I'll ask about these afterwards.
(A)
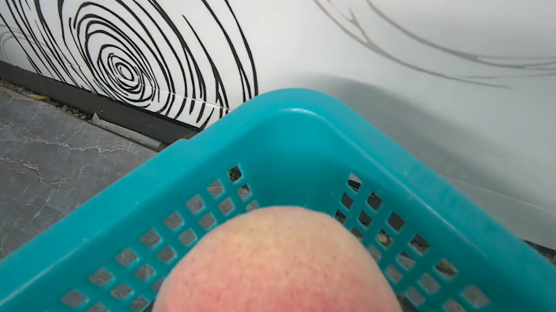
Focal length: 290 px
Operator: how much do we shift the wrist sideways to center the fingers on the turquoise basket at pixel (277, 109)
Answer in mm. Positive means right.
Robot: -2
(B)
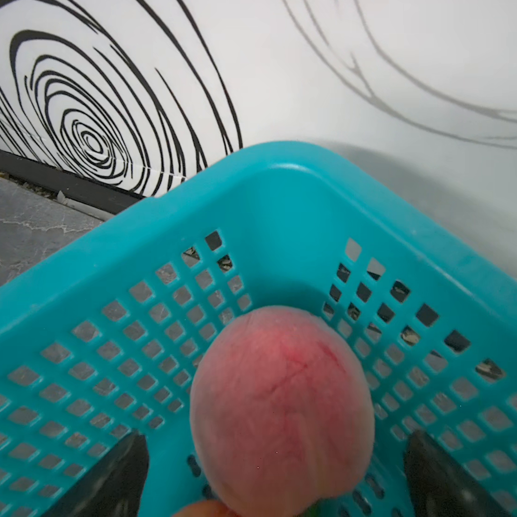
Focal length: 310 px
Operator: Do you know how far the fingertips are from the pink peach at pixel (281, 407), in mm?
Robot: 6
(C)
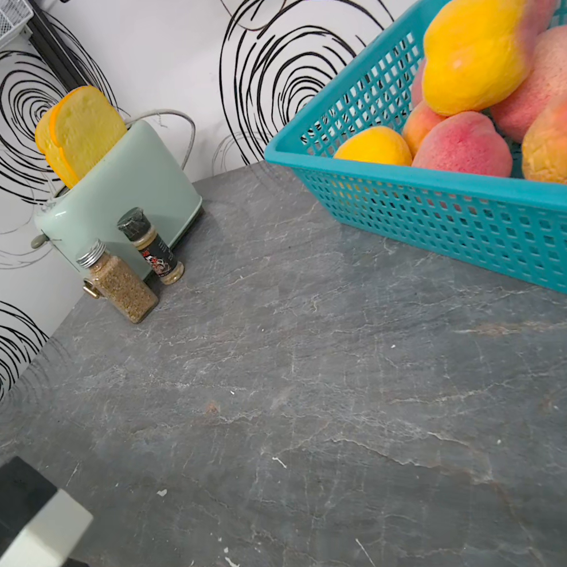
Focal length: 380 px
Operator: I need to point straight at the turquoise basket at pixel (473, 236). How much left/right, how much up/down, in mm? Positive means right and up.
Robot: (+161, +29)
